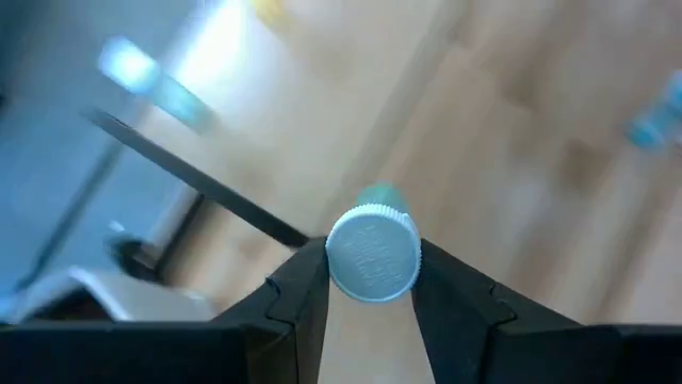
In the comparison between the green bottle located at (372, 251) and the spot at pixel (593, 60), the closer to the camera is the green bottle located at (372, 251).
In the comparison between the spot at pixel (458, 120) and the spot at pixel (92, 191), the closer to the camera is the spot at pixel (458, 120).
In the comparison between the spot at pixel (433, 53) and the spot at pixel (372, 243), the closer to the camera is the spot at pixel (372, 243).
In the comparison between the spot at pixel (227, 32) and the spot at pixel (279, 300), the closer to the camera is the spot at pixel (279, 300).
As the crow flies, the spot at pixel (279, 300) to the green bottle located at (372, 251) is 3.4 centimeters.
